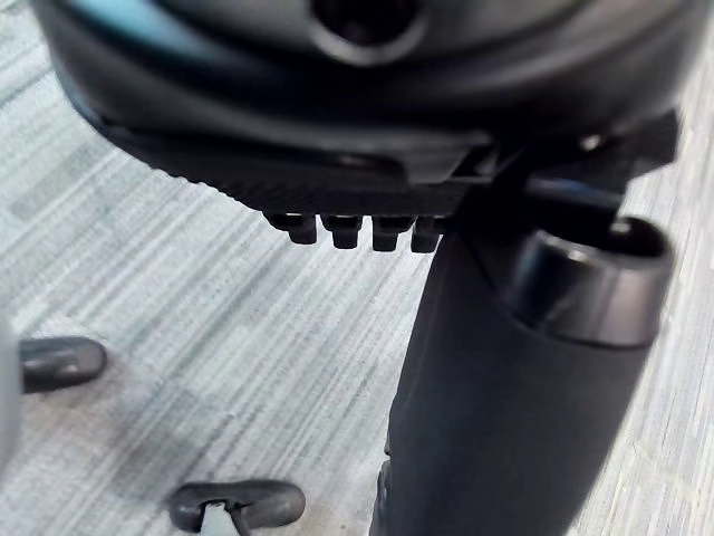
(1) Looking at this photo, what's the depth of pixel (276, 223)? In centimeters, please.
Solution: around 11.2 cm
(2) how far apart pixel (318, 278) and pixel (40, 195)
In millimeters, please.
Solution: around 401 mm
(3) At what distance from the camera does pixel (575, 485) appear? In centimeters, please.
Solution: around 5.3 cm
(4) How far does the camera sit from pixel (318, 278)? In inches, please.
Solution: around 22.9 in
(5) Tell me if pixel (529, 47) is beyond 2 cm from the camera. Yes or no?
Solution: yes
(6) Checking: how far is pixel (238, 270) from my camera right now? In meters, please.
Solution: around 0.534 m
